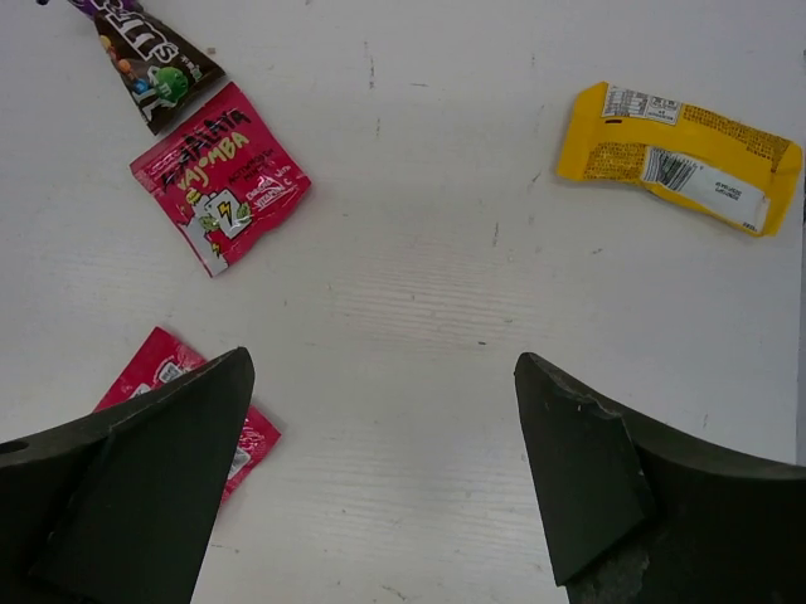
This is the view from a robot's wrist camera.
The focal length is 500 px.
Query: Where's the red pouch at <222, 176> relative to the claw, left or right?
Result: left
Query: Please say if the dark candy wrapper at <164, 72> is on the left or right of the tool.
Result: left
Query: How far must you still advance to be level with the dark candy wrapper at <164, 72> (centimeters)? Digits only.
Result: 23.3
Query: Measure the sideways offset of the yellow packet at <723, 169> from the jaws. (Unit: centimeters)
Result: 18.9 to the right
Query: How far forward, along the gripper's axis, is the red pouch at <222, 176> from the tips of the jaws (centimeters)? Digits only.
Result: 18.3
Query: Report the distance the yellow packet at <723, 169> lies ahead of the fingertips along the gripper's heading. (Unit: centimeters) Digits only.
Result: 15.9
